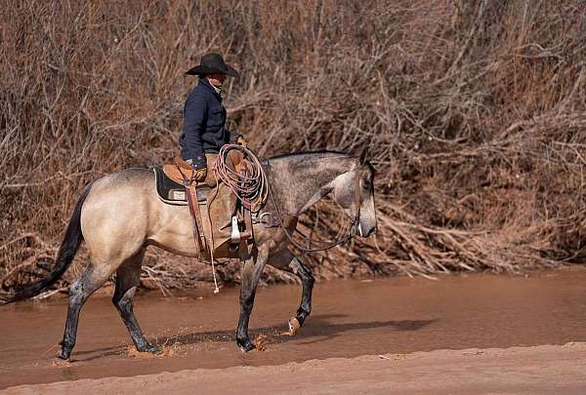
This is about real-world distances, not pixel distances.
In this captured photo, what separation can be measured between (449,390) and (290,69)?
1455cm

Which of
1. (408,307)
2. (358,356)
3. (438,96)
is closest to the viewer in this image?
(358,356)

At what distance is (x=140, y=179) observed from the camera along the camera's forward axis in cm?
1745

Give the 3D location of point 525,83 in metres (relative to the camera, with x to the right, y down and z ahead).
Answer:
(3.46, -1.70, 28.86)

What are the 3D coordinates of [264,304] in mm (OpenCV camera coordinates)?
(-349, 1302, 23578)

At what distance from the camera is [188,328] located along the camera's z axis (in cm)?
2072

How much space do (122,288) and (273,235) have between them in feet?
4.90

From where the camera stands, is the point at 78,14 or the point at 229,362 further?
the point at 78,14

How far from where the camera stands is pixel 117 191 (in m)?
17.2

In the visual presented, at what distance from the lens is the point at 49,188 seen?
24625 mm

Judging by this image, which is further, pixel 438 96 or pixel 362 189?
pixel 438 96

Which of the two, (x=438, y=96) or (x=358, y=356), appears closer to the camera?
(x=358, y=356)

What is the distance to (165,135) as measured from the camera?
25.7 meters

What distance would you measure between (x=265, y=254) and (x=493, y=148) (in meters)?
10.3

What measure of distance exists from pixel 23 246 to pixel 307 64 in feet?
17.2

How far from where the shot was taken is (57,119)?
25.2 metres

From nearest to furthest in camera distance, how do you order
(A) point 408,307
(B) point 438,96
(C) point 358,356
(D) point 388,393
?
(D) point 388,393
(C) point 358,356
(A) point 408,307
(B) point 438,96

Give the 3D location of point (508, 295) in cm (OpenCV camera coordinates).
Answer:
(264, 120, 2383)

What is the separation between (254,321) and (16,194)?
14.9 ft

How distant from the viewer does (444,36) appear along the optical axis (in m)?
29.3

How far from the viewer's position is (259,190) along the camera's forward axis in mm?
17500

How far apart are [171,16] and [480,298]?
6.74 meters

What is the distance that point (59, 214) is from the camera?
2475 centimetres
